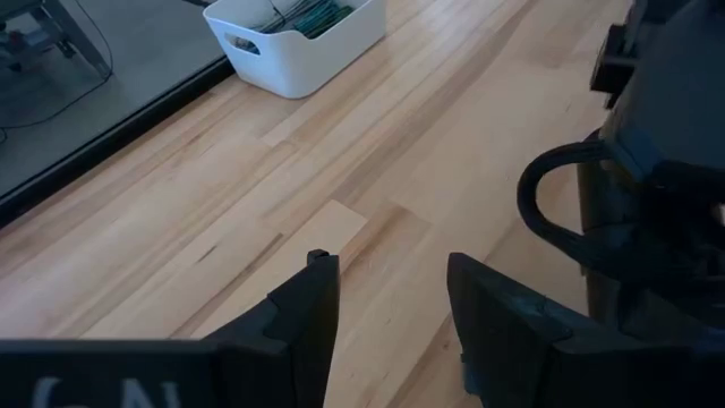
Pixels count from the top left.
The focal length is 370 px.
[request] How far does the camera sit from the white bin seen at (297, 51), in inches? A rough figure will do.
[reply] The depth is 15 in.
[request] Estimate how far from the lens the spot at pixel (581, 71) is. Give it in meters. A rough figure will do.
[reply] 0.39 m from the camera.
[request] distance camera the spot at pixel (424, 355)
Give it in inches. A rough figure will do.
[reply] Close to 9 in.
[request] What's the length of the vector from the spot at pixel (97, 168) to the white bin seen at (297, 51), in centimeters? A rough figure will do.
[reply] approx 25 cm
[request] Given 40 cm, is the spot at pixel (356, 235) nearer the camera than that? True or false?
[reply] True.
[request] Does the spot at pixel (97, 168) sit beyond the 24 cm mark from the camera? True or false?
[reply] True.
